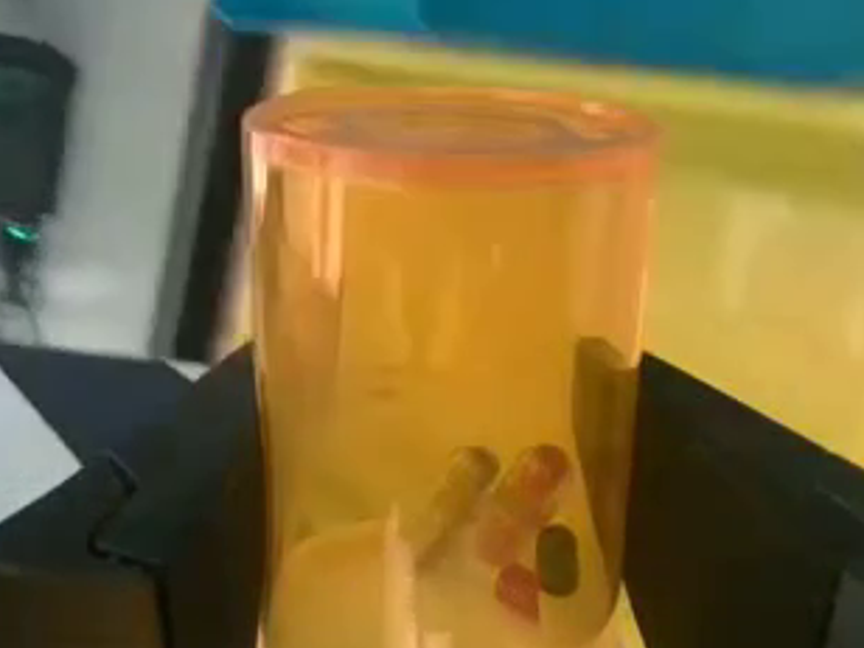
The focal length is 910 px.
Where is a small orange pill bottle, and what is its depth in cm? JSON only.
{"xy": [439, 380], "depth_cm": 7.8}
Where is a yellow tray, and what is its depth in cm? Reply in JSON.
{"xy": [806, 239], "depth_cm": 17.7}
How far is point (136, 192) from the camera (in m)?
2.16
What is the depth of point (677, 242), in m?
0.20
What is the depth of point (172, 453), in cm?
7.5
